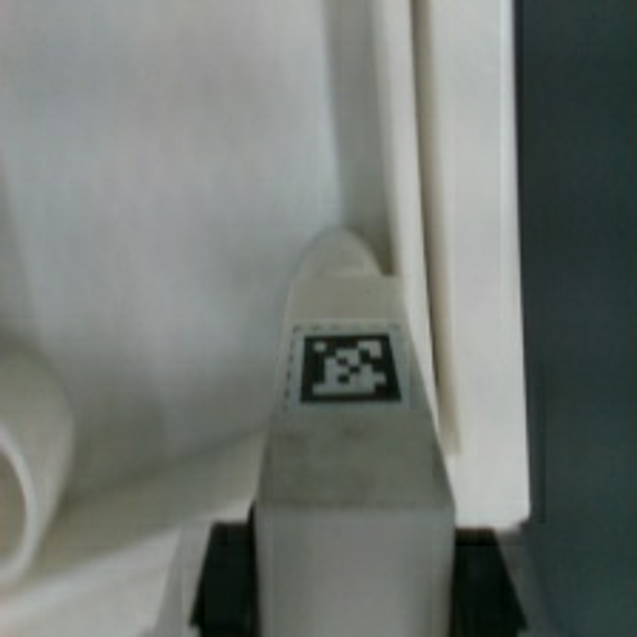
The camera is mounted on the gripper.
**Distance from camera to point (555, 294) minus distance to point (402, 445): what is it? A rough figure will do. Tell me briefly.**
The extra depth of point (555, 294) over point (402, 445) is 85 mm.

**Point (308, 103) — depth? A rough figure will do. Tell me briefly.**
Relative to the camera, point (308, 103) sits at a depth of 142 mm.

**Camera distance of point (271, 351)? A rough figure will do. Tell me briefly.**
Point (271, 351) has a depth from the camera of 157 mm.

**From the camera, how far is point (69, 470)? A rough figure will do. Tell me briefly.**
Measured from the camera, point (69, 470) is 159 mm away.

**Let me check the distance from point (69, 470) to point (555, 294). A rough figure will do. Tell me briefly.**
Taking depth into account, point (69, 470) and point (555, 294) are 175 mm apart.

**Give the depth of point (280, 530) relative to the camera. A rough figure will do. Tell me briefly.**
Measured from the camera, point (280, 530) is 67 mm away.

**What's the camera's distance to point (575, 541)? A rough figure will do. Tell me briefly.**
The z-distance from the camera to point (575, 541) is 178 mm.

**what is distance between point (402, 445) and point (280, 530)
A rough figure will do. Tell me briefly.**
The distance separating point (402, 445) and point (280, 530) is roughly 22 mm.

